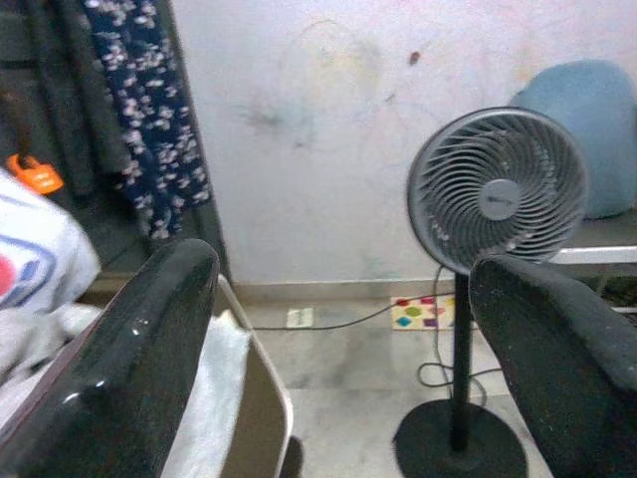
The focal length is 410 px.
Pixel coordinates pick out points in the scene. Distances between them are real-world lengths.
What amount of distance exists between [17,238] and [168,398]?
35.6 centimetres

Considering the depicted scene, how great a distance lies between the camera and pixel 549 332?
0.072 metres

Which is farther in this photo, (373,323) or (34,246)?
(373,323)

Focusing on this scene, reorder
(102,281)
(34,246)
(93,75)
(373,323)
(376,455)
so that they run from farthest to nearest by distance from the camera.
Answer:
(373,323), (376,455), (93,75), (102,281), (34,246)

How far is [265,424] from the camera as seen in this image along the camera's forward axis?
1.356ft

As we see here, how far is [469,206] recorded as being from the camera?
624mm

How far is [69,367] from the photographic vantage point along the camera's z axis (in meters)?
0.056

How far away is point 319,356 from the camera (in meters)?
1.291

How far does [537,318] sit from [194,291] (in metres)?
0.067

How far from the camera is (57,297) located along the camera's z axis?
36.1 centimetres

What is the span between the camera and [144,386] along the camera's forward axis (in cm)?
6.2

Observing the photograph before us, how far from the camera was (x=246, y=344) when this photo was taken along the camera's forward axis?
33.5cm

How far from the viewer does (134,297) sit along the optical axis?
69 millimetres

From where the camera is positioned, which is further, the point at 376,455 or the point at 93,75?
the point at 376,455

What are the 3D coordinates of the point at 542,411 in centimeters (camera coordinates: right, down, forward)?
(4.1, 3.1, 7.5)

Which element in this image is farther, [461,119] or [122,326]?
[461,119]

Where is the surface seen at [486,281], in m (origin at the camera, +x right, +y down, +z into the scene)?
(0.039, 0.010, 0.097)

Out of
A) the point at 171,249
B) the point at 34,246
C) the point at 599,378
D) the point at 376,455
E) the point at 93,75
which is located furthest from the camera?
the point at 376,455

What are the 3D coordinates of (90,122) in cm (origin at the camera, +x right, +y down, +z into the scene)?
(-47.5, -24.2, 82.3)

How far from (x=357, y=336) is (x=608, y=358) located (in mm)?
1330

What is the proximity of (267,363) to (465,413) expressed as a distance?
2.031 feet

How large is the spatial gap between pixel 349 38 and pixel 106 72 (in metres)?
0.724

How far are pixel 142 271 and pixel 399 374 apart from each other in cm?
119.8
